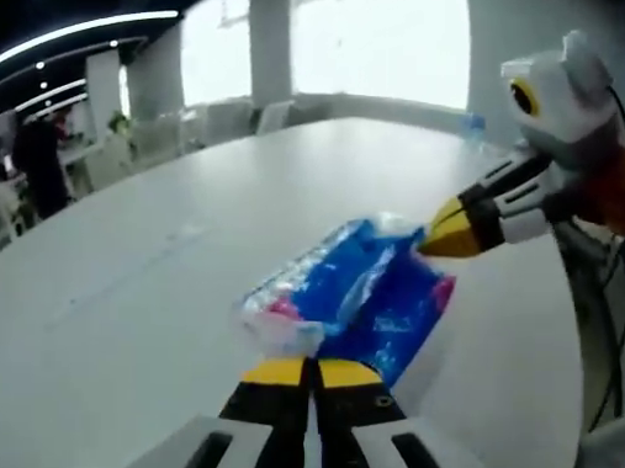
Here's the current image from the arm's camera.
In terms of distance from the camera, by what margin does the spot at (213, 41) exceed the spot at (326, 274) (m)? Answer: 2.59 m.
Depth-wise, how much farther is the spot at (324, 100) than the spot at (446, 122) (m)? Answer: 0.56 m.
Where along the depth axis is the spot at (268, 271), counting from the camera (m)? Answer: 0.32 m.
